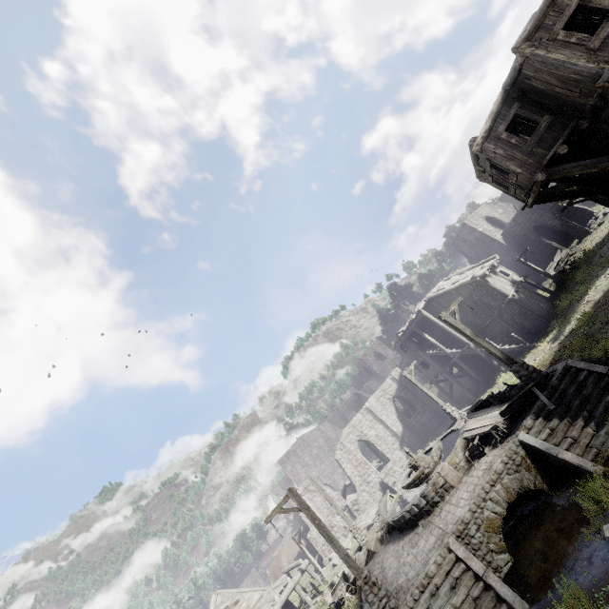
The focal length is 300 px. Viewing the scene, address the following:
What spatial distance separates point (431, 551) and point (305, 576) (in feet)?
106

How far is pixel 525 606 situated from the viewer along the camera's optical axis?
25.3 feet

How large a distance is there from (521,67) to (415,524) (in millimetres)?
18355

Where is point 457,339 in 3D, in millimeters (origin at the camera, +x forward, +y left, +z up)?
(31656, -15878, -3611)

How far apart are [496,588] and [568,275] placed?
29.5 metres

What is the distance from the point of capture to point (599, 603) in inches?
248

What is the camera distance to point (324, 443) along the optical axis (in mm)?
53656

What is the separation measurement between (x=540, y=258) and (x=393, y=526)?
3502 centimetres

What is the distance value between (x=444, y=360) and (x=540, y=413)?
22.8 metres

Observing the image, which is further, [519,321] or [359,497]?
[359,497]

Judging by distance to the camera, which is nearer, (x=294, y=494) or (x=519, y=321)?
(x=294, y=494)

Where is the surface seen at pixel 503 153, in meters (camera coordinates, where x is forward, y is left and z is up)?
(12.20, -7.98, 6.04)

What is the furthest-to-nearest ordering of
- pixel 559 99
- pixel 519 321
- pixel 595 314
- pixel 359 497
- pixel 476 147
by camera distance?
pixel 359 497 → pixel 519 321 → pixel 595 314 → pixel 476 147 → pixel 559 99

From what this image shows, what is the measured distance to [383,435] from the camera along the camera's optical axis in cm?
3522

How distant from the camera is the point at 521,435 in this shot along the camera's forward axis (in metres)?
10.8

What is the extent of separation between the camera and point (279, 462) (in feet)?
173

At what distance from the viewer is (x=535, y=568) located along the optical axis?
8.38 meters

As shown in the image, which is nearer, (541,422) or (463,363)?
(541,422)

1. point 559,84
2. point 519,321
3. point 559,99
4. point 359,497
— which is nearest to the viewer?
point 559,84

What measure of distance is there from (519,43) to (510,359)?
37.6 feet

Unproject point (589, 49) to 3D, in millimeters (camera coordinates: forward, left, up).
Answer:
(9062, -8482, 7604)

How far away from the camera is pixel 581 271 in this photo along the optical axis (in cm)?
2422

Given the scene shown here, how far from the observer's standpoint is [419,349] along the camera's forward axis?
3303 centimetres
